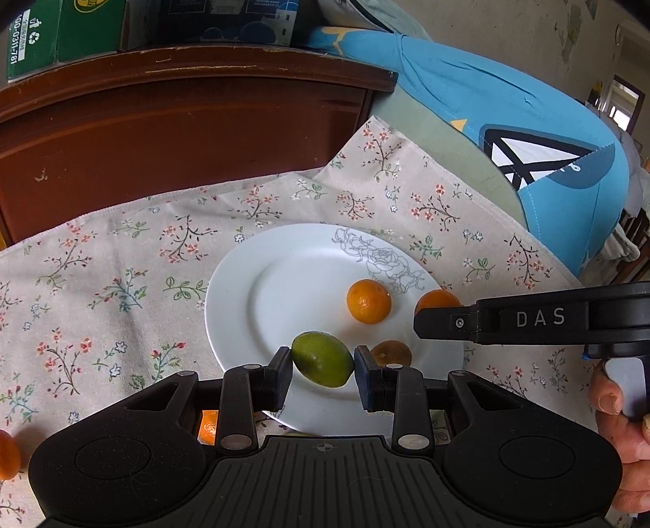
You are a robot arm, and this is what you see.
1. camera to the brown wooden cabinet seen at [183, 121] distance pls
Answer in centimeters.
Somewhere near 23.7 centimeters.
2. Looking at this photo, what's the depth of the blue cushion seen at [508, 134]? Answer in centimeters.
Roughly 23.0 centimeters from the viewpoint.
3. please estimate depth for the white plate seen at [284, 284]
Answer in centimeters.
Around 24.4 centimeters.
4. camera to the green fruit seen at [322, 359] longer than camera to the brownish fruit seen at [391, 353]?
No.
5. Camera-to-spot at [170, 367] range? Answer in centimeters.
17.6 centimeters or so.
